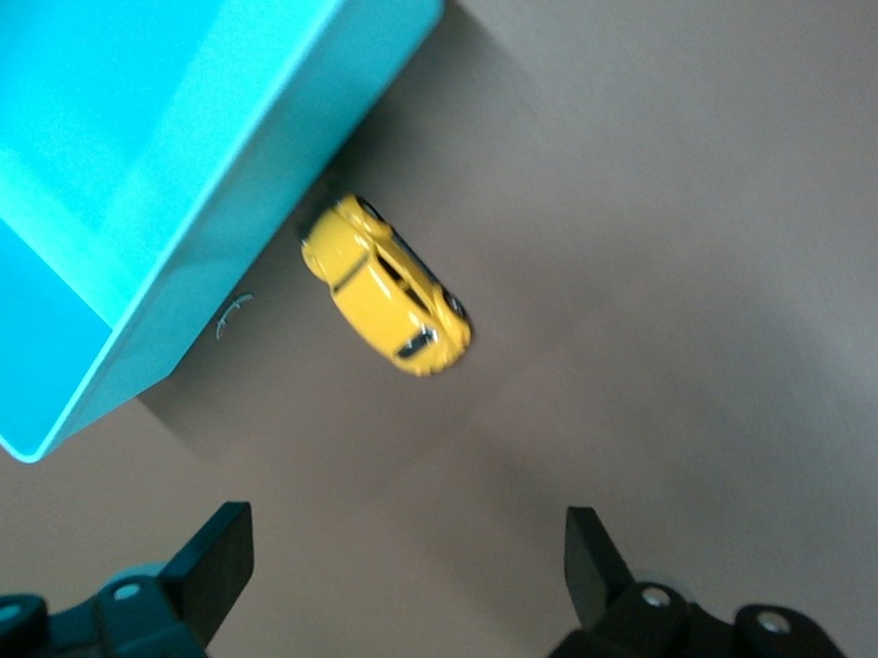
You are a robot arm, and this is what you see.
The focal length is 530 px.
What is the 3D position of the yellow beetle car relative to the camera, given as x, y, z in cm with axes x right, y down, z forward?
-3.0, -2.3, 27.6
